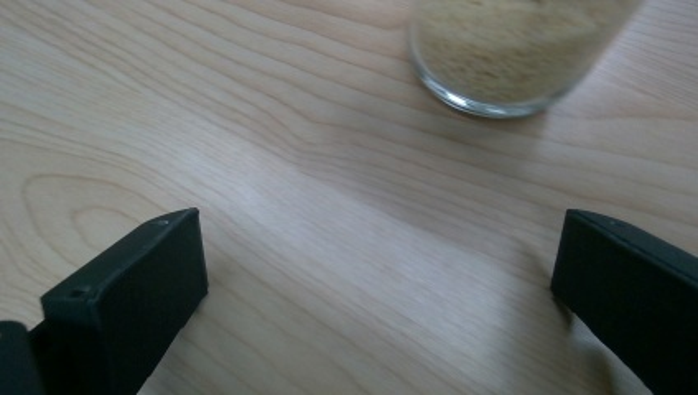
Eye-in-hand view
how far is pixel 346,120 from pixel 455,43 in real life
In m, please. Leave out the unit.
0.041

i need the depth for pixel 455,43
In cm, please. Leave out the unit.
10.0

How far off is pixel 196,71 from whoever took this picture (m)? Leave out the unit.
0.131

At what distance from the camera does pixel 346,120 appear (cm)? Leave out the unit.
12.0

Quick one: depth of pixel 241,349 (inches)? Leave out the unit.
3.5

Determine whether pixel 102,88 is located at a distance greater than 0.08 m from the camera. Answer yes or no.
yes

